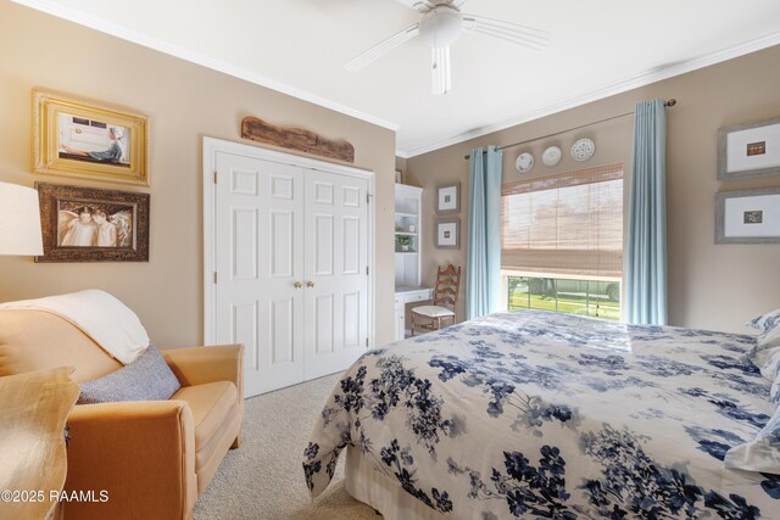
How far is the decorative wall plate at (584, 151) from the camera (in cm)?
310.2
